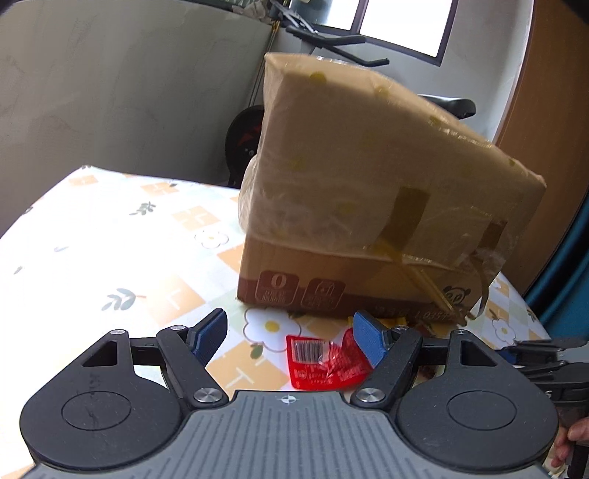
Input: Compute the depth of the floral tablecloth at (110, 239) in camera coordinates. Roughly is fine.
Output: I'd estimate 295mm.
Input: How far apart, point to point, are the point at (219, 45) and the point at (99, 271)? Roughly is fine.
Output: Around 1250mm.
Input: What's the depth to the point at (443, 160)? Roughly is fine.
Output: Its depth is about 181mm.
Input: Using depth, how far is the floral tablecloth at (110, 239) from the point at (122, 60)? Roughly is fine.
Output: Close to 878mm.
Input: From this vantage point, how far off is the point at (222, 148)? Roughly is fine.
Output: Looks like 1440mm.
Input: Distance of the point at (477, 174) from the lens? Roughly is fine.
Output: That's 186mm.
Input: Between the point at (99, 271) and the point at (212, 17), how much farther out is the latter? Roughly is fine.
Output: That's about 628mm.
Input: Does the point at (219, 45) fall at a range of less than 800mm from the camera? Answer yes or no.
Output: no
